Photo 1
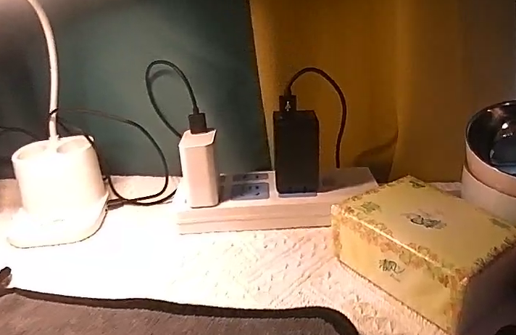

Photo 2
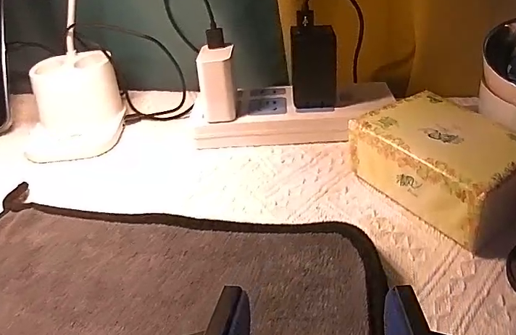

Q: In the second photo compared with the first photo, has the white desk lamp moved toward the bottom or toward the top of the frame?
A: Toward the top.
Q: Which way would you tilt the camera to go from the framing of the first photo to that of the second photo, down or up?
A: Down.
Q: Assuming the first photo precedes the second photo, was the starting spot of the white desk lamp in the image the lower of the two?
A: Yes.
